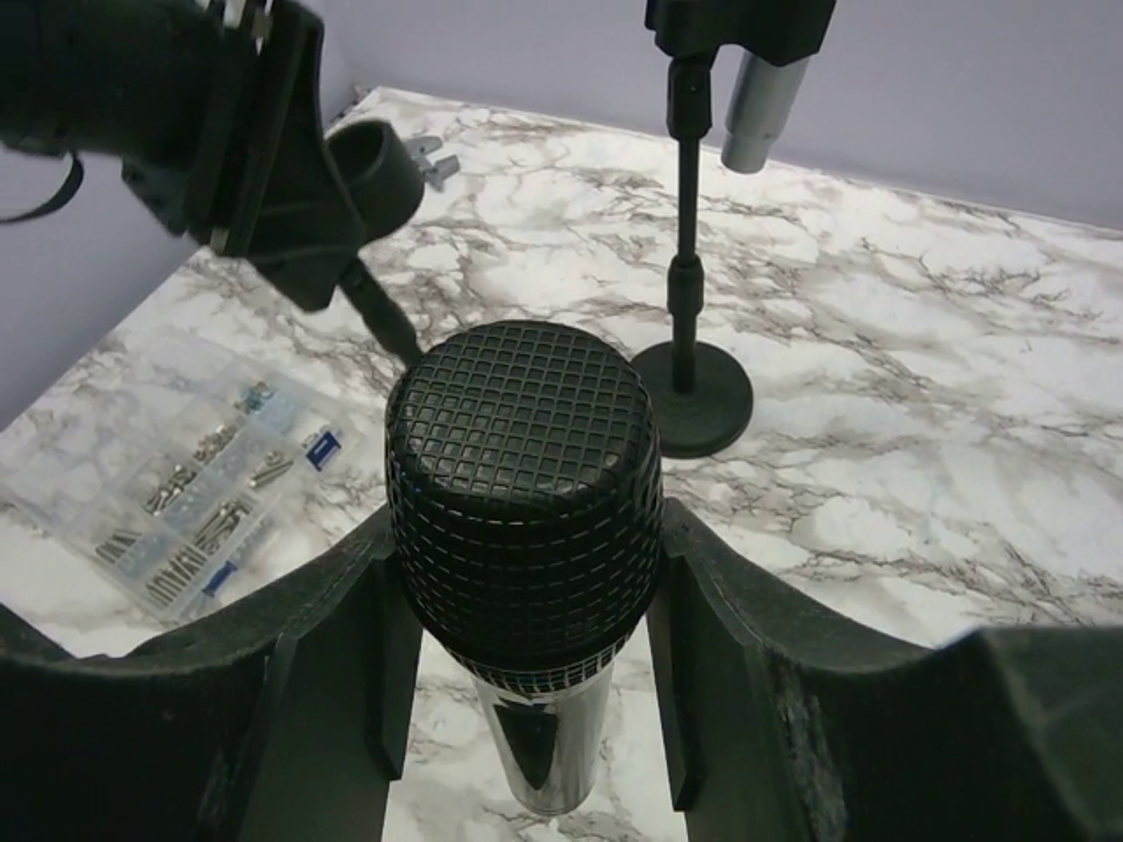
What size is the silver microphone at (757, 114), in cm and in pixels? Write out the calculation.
True size ≈ 5.7 cm
Endpoints: (739, 170), (774, 65)
Apparent size = √((774 − 739)² + (170 − 65)²) = 111 px
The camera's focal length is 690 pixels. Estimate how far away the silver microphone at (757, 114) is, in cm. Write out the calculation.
Distance = focal length × true size ÷ apparent size = 690 × 5.7 ÷ 111 = 35.4 cm
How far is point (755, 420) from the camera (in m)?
0.54
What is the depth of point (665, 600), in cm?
11.1
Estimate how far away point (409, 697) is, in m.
0.12
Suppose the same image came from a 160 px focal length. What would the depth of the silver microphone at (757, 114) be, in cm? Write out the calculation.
Distance = focal length × true size ÷ apparent size = 160 × 5.7 ÷ 111 = 8.2 cm
